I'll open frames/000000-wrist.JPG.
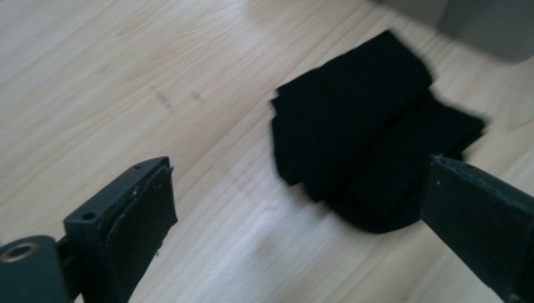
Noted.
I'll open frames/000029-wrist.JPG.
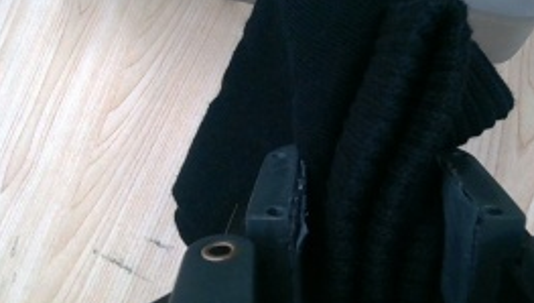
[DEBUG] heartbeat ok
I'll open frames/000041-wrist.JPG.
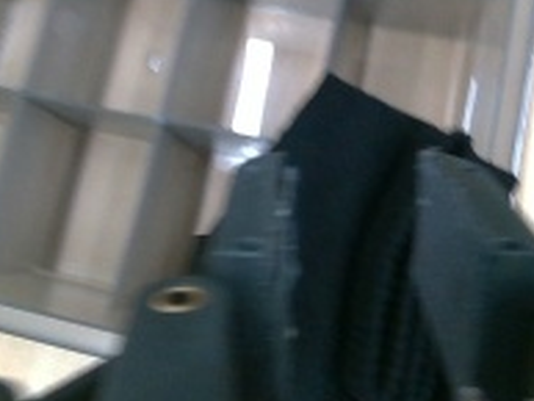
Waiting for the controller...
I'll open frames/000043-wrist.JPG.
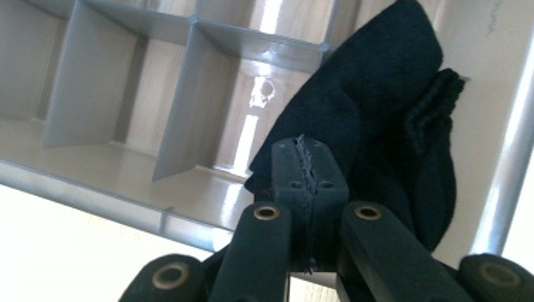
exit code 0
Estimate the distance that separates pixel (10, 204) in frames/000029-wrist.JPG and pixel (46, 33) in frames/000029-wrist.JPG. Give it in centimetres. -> The distance is about 11.7 cm.
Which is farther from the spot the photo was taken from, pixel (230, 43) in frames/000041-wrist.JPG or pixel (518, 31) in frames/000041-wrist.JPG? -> I'd go with pixel (230, 43) in frames/000041-wrist.JPG.
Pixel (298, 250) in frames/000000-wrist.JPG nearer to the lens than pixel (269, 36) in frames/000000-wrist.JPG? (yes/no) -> yes
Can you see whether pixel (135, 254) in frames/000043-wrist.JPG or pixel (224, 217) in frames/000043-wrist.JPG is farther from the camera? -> I think pixel (135, 254) in frames/000043-wrist.JPG.
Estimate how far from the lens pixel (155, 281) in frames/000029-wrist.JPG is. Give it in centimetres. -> Roughly 25.8 cm from the viewpoint.
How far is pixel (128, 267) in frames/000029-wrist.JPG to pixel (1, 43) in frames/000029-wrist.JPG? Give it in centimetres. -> Estimated: 19.1 cm.
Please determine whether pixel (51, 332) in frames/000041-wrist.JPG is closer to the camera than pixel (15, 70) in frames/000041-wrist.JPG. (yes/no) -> yes
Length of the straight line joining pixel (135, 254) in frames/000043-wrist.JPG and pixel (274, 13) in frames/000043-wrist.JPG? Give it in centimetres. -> Around 17.3 cm, point to point.
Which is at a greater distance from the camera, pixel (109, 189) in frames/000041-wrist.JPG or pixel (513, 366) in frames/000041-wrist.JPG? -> It would be pixel (109, 189) in frames/000041-wrist.JPG.
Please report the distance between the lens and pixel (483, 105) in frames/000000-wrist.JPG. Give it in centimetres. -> The depth is 16.7 cm.
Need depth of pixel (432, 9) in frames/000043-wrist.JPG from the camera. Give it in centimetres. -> About 17.3 cm from the camera.
